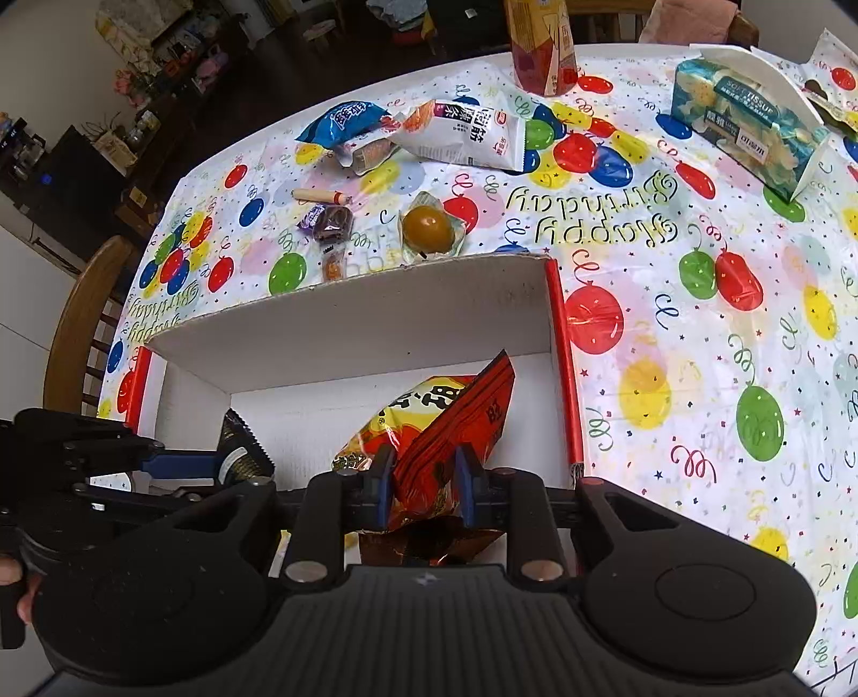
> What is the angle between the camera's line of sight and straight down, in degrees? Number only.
28
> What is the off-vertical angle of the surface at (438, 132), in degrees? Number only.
26
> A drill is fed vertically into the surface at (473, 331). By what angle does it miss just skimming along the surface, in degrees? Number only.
4
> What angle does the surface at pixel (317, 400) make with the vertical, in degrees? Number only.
88
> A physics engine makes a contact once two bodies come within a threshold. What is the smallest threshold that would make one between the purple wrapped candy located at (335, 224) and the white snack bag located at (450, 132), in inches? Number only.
3.2
